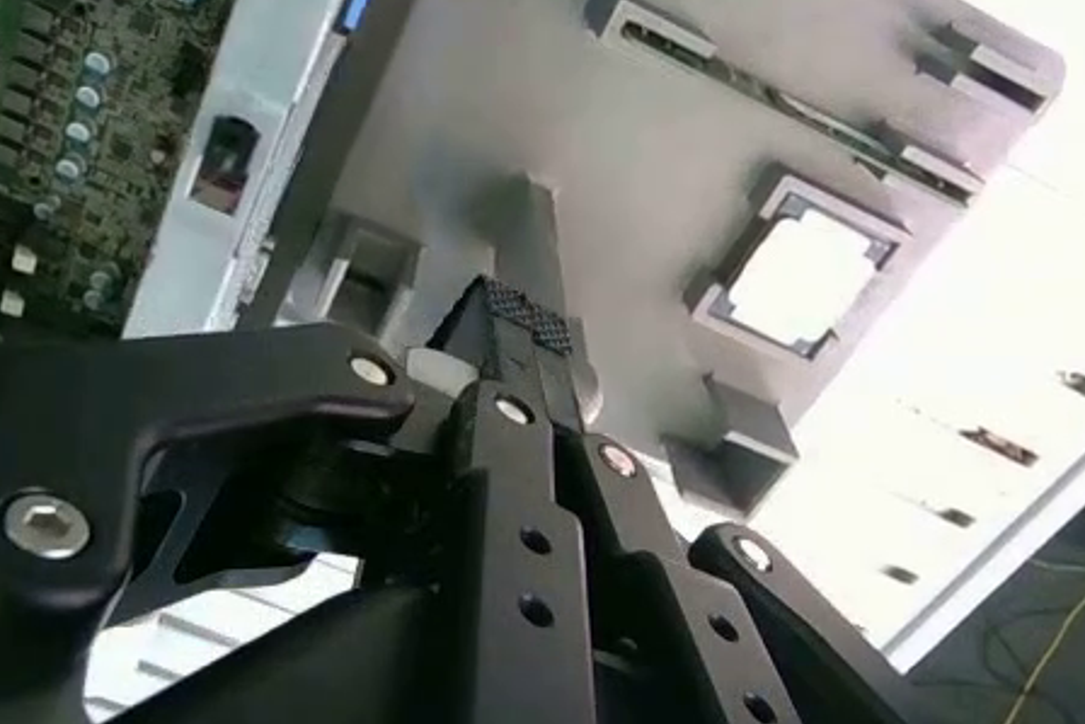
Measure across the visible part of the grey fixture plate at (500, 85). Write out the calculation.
Actual size: about 21.3 cm
Edges: (408, 17), (899, 289)
Apparent size = sqrt((899 - 408)^2 + (289 - 17)^2) = 561 px
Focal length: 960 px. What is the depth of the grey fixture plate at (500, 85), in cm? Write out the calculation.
Distance = focal length * actual size / apparent size = 960 * 21.3 / 561 = 36.4 cm
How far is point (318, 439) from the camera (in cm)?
10.9
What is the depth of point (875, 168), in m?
0.33
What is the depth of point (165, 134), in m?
0.34
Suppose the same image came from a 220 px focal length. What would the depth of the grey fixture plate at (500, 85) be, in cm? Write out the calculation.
Distance = focal length * actual size / apparent size = 220 * 21.3 / 561 = 8.4 cm
